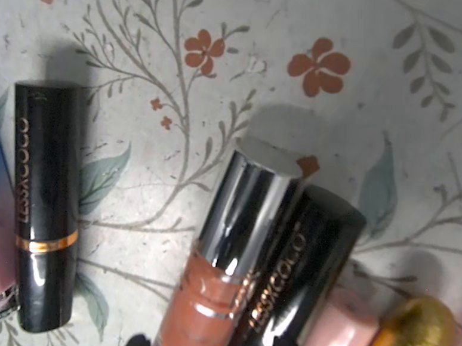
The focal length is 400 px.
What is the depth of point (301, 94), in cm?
12.2
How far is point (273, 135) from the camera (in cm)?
12.5
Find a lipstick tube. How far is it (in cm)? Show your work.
Position in the image: (48, 102)
Opposite edges: (46, 330), (49, 81)
Span in the image = sqrt((49 - 46)^2 + (330 - 81)^2) = 249 px
Physical span: about 7.6 cm
Depth = focal length * physical span / span in the image = 400 * 7.6 / 249 = 12.2 cm
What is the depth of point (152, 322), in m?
0.146
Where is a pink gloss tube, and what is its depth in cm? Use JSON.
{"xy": [347, 326], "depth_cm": 11.6}
